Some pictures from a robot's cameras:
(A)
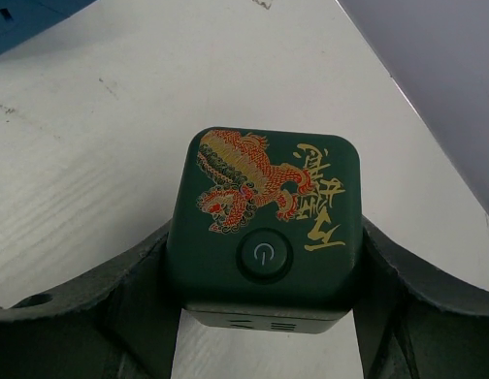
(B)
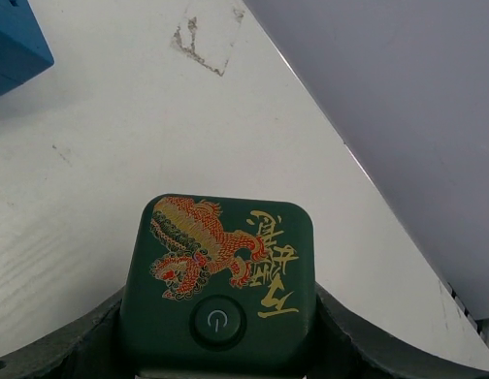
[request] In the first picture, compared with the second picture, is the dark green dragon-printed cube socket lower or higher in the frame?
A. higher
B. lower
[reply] A. higher
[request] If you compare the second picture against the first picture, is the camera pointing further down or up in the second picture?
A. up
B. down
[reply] A. up
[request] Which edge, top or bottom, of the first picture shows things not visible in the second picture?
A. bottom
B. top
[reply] A. bottom
